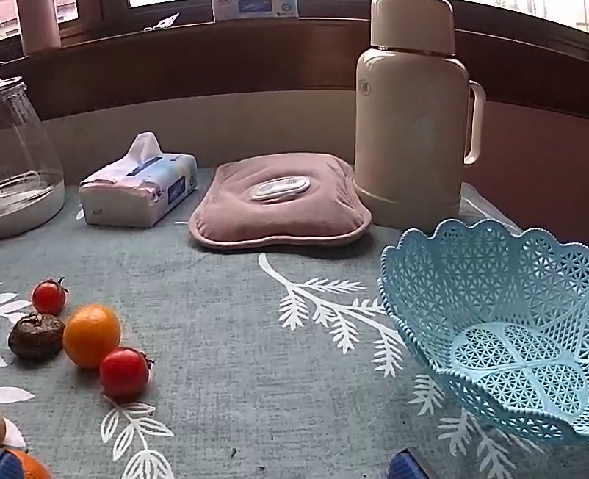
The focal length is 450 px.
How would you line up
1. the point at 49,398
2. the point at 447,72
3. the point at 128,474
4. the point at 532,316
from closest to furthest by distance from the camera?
the point at 128,474, the point at 49,398, the point at 532,316, the point at 447,72

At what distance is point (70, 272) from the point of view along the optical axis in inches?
14.59

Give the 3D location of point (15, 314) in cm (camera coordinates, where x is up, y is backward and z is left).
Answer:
(-5.5, -31.5, 22.7)

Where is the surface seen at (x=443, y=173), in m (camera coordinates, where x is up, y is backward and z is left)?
(0.073, -0.453, -0.157)

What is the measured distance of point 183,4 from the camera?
0.74 metres

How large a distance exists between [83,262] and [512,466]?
1.237 feet

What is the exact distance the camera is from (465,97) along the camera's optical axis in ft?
1.43

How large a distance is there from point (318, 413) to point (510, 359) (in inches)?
5.53

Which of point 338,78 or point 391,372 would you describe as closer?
point 391,372

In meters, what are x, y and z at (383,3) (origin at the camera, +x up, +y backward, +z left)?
(0.242, -0.412, -0.100)

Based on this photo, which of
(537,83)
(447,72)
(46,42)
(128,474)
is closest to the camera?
(128,474)

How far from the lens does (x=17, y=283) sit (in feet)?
1.17

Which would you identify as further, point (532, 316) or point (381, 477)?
point (532, 316)

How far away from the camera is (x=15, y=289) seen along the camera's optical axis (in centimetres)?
34.9

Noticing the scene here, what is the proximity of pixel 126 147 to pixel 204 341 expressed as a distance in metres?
0.49

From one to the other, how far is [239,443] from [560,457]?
0.18 metres

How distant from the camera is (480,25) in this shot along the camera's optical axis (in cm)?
76.1

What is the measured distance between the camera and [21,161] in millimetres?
485

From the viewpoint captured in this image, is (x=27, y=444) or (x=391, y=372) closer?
(x=27, y=444)

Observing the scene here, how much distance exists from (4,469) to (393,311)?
19.9cm

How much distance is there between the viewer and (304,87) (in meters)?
0.68

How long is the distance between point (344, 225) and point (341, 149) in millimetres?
344

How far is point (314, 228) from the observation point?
0.40 metres
